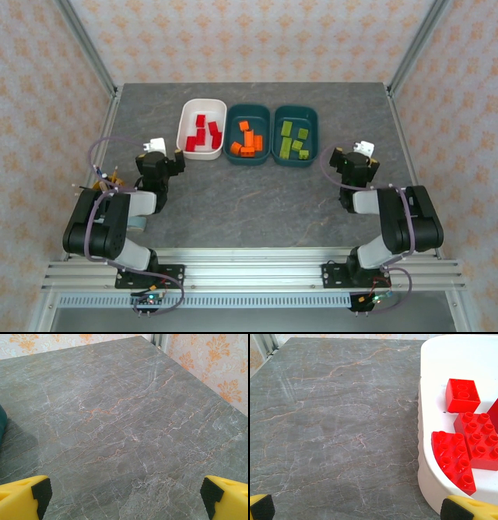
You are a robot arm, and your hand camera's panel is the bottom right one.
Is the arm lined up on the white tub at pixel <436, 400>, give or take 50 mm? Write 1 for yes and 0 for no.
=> 0
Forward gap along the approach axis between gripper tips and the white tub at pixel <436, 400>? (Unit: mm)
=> 175
